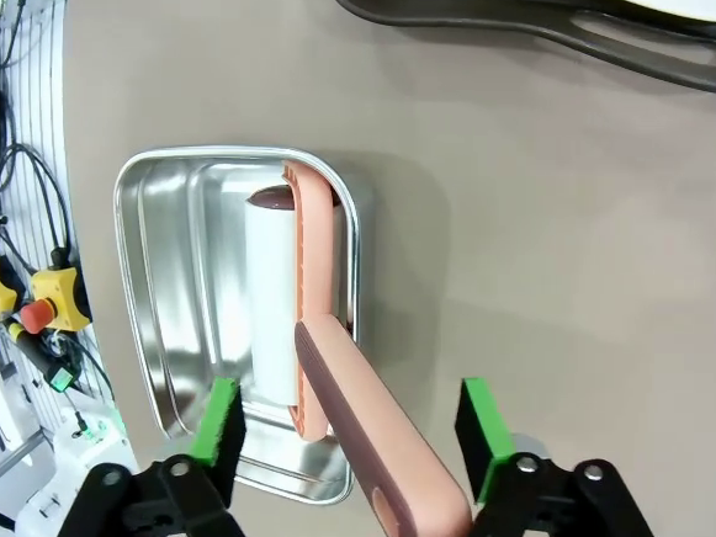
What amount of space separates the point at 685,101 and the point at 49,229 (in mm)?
692

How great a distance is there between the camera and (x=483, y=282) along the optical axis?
8.30 inches

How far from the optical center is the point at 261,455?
249 mm

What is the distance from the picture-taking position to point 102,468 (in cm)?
9.5

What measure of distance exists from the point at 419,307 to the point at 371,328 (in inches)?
1.18

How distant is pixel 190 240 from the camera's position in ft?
0.813

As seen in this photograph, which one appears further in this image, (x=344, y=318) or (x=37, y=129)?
(x=37, y=129)

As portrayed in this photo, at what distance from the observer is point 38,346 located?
0.564m

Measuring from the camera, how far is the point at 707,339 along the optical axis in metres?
0.178

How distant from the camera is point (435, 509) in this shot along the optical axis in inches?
3.57

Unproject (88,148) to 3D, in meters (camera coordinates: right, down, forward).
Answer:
(-0.189, -0.086, 0.266)

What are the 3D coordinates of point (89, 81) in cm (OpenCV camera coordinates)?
(-18.4, -13.0, 24.9)

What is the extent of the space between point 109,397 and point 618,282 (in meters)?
0.682

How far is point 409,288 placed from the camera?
224mm

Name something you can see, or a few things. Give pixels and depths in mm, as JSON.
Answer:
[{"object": "pan", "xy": [175, 286], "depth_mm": 246}]

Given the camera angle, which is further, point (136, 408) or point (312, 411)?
point (136, 408)

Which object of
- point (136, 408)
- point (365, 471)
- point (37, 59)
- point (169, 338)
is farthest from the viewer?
point (37, 59)

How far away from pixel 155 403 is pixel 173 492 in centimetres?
16.5
